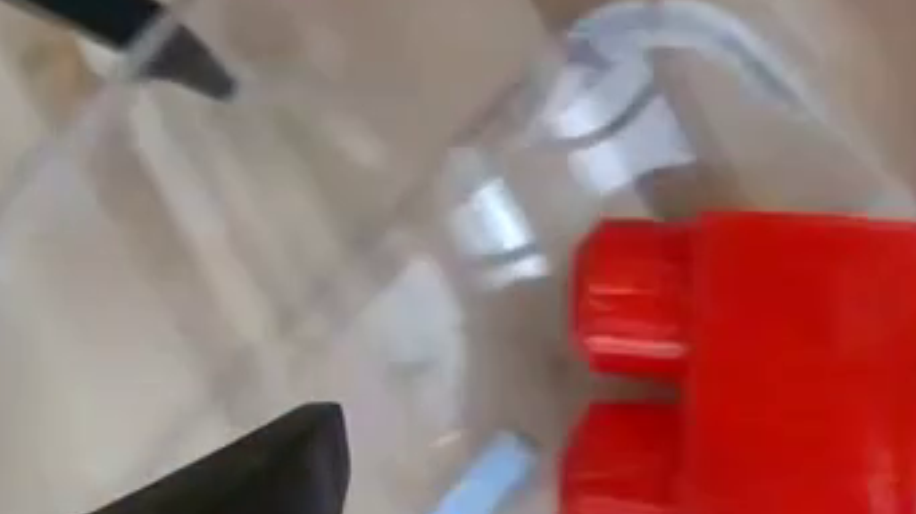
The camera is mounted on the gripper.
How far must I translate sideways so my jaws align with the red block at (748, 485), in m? right 0.015 m
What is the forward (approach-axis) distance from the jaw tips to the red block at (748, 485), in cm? roughly 2.0 cm
